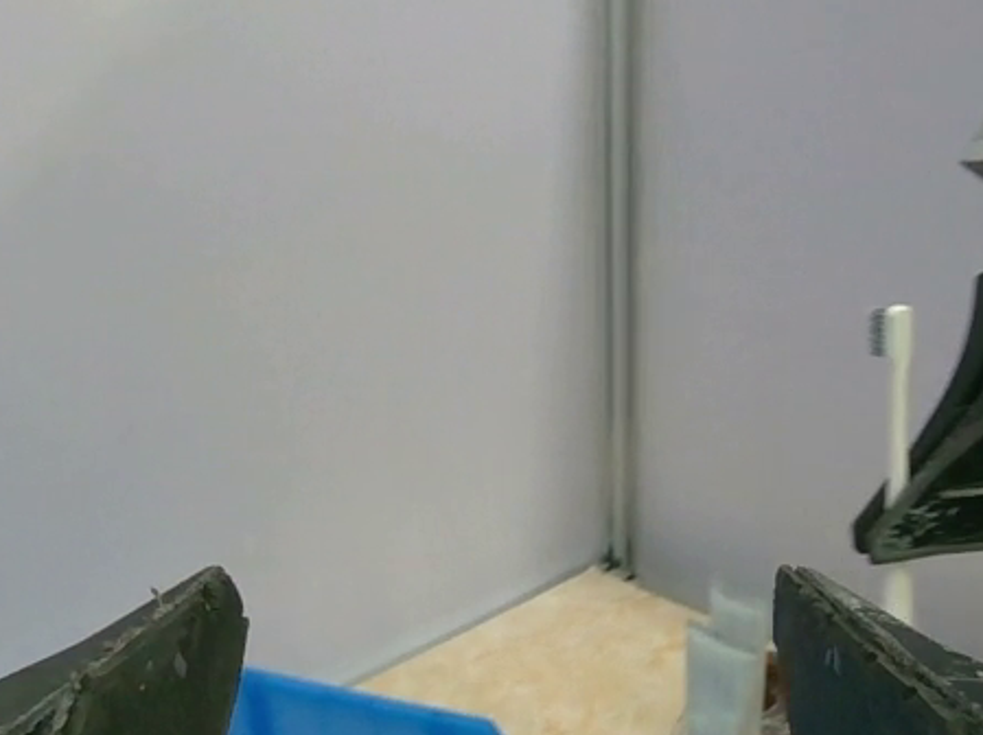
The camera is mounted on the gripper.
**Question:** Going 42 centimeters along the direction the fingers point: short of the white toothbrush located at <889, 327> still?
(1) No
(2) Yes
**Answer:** 1

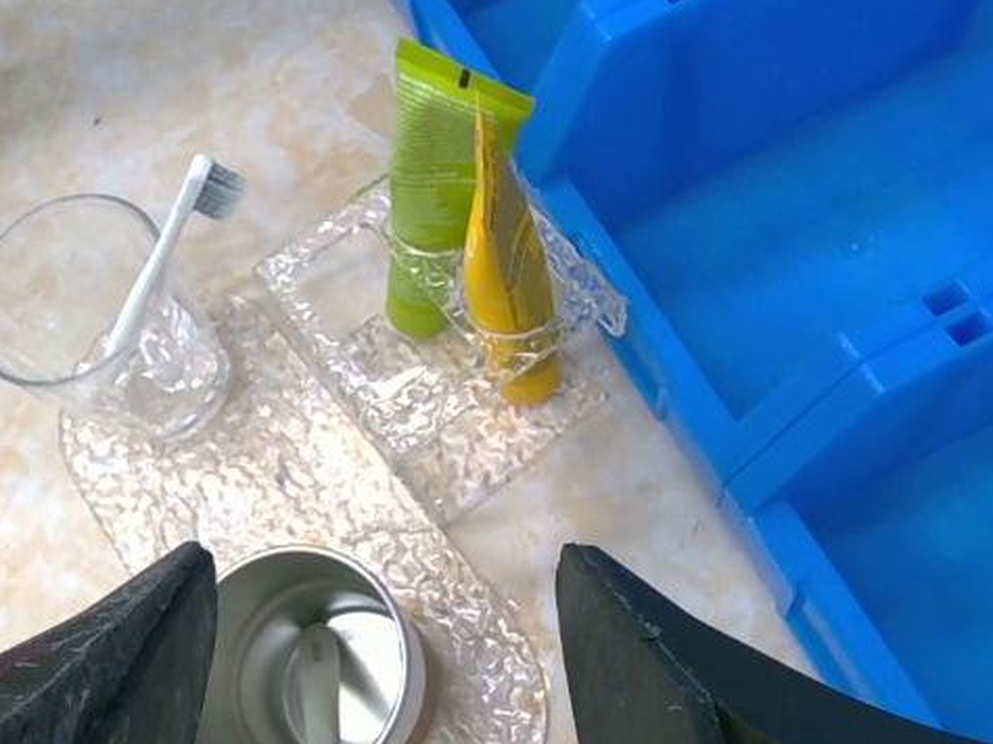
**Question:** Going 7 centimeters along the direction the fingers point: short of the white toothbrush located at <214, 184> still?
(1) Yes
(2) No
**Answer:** 1

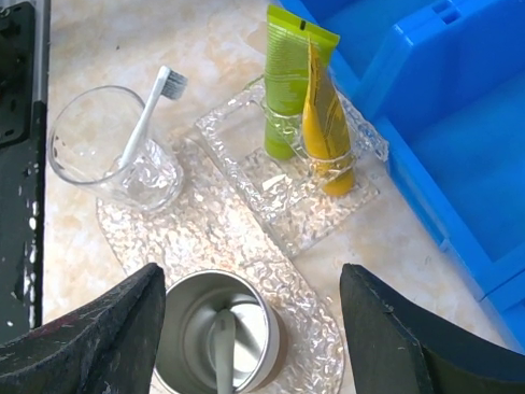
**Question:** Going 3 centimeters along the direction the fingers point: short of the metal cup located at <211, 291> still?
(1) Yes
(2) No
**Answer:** 1

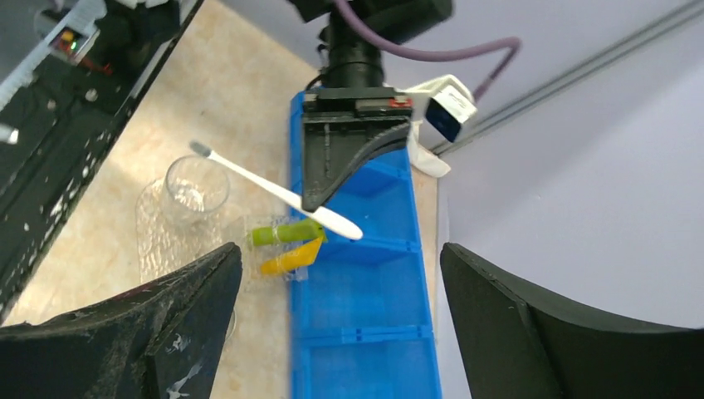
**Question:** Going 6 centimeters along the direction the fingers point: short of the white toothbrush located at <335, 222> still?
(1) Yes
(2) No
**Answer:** 1

